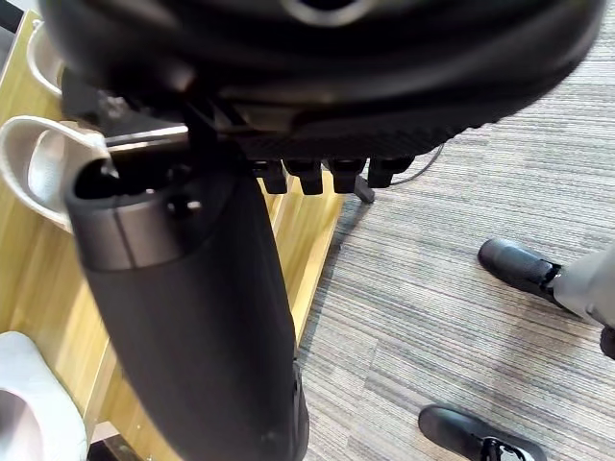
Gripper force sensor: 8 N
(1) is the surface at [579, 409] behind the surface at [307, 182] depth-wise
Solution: Yes.
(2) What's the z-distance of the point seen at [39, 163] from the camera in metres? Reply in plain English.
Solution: Seen from the camera, the point seen at [39, 163] lies at a depth of 0.246 meters.
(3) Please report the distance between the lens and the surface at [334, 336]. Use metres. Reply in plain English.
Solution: The photo places the surface at [334, 336] at a depth of 0.621 meters.
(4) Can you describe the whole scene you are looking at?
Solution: Large black parts, likely of my own gripper, fill much of the upper and left side of the view. Behind them is a light wooden surface with several whitish, rounded, hollow-looking objects on it. To the right is a grey streaked floor with dark, rounded, elongated objects on it.
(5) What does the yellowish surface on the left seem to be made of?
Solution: Wood or wood-look board
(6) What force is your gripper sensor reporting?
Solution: My gripper force sensor is reporting 8 N.
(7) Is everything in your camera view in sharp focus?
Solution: No, the black parts closest to the camera look blurry.
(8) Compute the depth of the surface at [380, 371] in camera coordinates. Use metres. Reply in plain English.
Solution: The surface at [380, 371] sits 0.568 meters from the camera.
